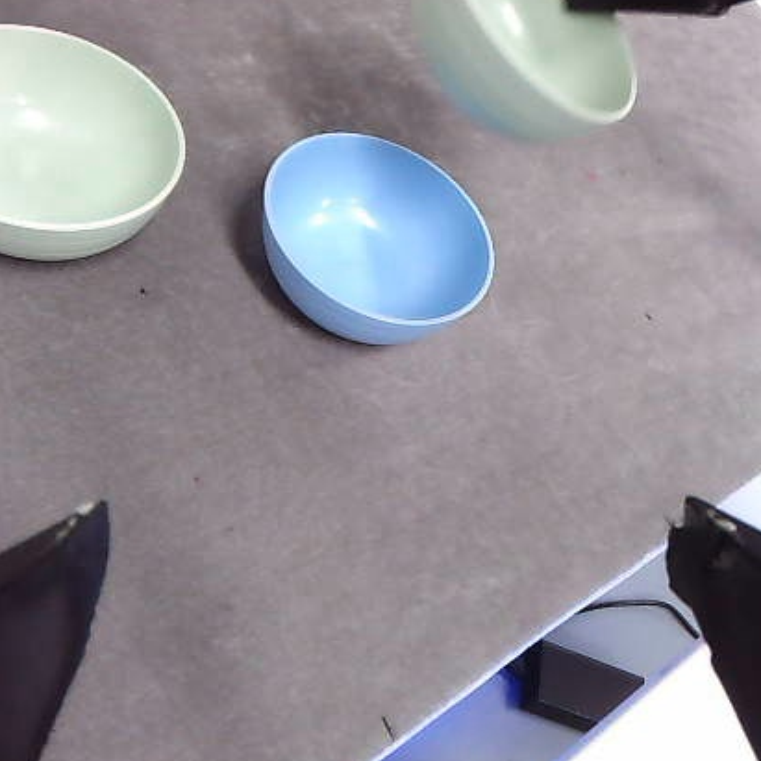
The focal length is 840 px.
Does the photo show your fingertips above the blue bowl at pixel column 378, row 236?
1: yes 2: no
2
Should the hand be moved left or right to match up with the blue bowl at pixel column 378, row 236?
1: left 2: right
1
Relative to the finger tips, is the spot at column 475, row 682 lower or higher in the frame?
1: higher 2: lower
2
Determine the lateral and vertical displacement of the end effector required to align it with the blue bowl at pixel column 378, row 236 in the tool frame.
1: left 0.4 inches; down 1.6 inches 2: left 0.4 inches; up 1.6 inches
1
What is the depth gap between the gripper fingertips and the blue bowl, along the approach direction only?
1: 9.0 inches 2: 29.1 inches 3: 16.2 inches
3
